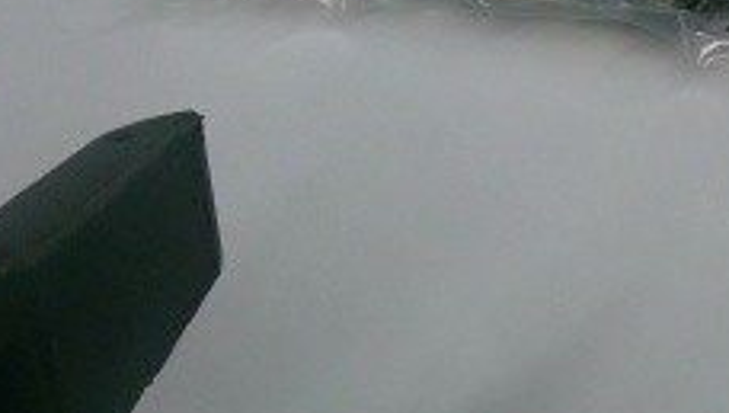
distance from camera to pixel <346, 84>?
21.2 centimetres.
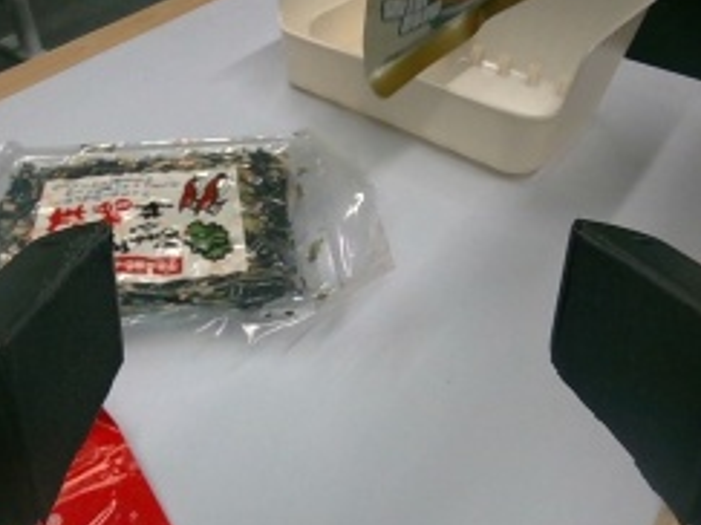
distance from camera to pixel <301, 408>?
29.3 centimetres.
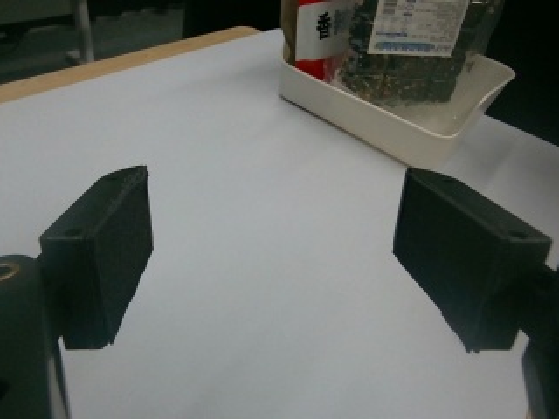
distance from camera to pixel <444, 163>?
44.7 centimetres.
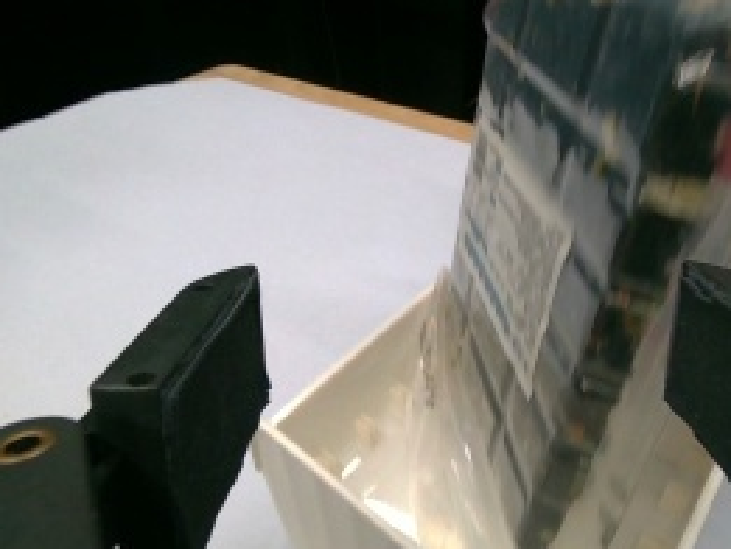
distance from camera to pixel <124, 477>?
6.8 centimetres.
